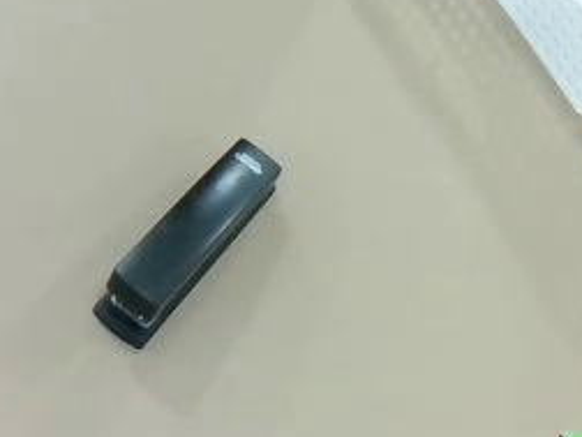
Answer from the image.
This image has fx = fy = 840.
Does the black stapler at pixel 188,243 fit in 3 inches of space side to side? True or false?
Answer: True.
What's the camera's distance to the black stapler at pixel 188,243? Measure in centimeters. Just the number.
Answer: 39.3
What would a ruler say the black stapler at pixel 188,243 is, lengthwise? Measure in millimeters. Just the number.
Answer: 119
